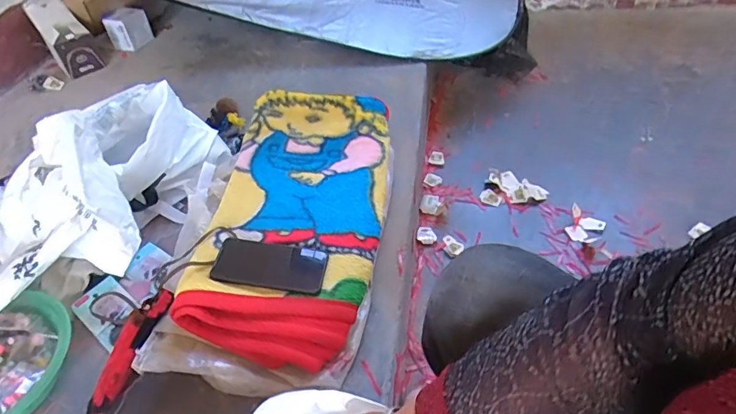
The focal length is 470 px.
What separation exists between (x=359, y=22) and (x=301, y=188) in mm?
803

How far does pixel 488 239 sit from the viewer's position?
3.562ft

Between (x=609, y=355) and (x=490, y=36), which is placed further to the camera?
(x=490, y=36)

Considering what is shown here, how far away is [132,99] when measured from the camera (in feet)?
3.220

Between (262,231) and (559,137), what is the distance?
39.24 inches

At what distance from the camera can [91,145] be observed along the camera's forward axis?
81.9cm

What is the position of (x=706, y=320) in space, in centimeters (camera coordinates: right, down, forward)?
(18.5, 6.2, 25.8)

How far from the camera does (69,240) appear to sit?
0.694 meters

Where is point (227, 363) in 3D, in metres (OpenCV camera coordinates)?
(-0.190, 0.212, 0.639)

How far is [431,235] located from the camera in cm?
110.7

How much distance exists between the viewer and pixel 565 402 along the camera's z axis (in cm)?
33.4

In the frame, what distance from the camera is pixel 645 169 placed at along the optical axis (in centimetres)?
130.5

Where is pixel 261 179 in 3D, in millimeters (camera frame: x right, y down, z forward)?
(-194, -49, 860)

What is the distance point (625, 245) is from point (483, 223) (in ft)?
1.021

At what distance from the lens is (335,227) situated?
781 millimetres

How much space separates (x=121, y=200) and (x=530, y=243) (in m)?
0.842

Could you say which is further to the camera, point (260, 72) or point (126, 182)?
point (260, 72)

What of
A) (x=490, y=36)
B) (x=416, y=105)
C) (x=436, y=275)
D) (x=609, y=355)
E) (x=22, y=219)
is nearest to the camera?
(x=609, y=355)

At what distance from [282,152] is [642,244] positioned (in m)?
0.808

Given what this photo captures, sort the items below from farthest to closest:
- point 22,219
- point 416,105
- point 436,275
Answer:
1. point 416,105
2. point 436,275
3. point 22,219

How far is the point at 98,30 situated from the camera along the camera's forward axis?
1536 millimetres

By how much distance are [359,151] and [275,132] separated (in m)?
0.167

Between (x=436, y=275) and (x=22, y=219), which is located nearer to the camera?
(x=22, y=219)
